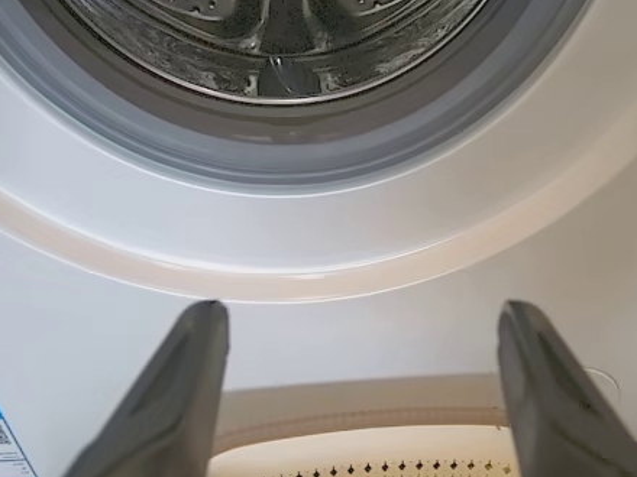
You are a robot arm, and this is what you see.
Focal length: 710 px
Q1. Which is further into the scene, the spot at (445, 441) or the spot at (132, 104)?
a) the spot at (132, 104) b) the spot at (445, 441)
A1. b

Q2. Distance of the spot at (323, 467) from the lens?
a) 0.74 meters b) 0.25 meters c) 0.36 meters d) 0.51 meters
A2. d

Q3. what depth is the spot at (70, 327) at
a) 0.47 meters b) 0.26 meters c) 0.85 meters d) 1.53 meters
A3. a

